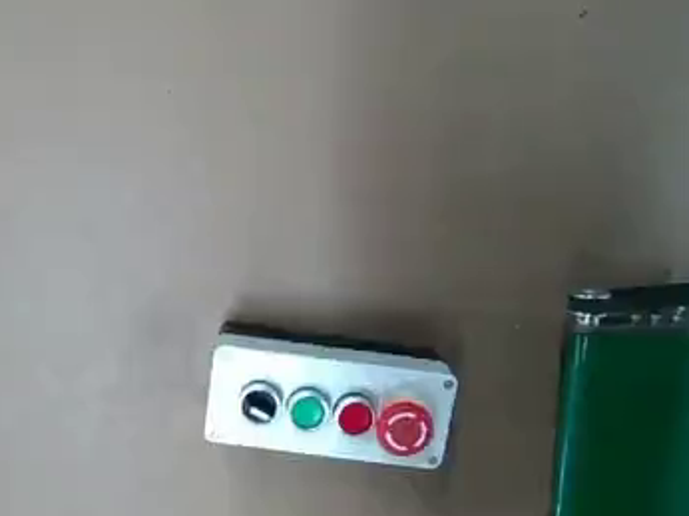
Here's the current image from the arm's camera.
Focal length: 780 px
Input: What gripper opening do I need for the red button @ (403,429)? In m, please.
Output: 0.038
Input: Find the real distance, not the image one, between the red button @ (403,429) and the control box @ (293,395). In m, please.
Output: 0.077
